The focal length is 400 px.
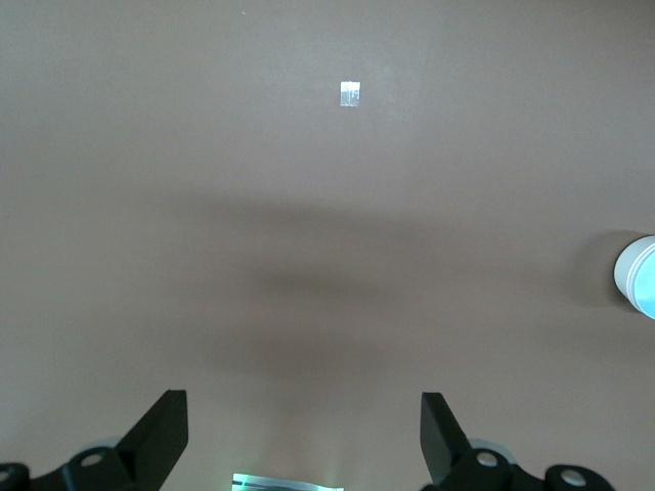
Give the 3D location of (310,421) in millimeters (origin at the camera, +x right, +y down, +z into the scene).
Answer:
(-34, 292, 671)

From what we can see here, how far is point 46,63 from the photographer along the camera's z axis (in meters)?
0.51

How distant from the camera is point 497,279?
0.59m

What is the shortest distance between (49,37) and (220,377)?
1.746 feet

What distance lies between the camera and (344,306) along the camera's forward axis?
60.6cm

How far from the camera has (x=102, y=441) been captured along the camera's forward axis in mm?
688

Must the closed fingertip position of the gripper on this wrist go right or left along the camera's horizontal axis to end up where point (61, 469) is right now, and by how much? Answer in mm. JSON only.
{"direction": "left", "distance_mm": 60}

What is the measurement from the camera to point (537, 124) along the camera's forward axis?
1.720ft

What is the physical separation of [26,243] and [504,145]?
27.53 inches

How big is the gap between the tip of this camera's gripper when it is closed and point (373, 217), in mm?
421

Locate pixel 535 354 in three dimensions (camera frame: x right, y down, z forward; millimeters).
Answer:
(326, 166, 627)

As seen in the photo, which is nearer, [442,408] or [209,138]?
[442,408]

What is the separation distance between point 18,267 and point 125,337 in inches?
7.30

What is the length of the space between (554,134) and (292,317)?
0.45 m

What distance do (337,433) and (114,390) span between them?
0.38 meters

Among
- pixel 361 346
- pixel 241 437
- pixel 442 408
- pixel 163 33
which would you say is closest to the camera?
pixel 442 408

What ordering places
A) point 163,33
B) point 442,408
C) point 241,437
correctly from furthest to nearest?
point 241,437 → point 163,33 → point 442,408

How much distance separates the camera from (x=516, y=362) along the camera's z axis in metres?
0.63

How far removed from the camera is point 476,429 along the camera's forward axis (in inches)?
26.40

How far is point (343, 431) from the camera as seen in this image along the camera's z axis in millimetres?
676

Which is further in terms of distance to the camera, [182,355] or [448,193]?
[182,355]

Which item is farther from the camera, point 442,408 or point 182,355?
point 182,355

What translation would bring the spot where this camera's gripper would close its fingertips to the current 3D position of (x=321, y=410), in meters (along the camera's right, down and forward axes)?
(-0.005, 0.208, 0.500)

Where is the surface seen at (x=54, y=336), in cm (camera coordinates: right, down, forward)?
(-44.1, 13.8, 62.7)

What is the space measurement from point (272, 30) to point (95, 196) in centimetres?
33.6

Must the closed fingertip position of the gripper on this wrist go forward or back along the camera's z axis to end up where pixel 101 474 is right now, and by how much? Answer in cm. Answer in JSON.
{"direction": "back", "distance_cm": 6.6}

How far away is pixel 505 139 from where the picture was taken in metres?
0.53
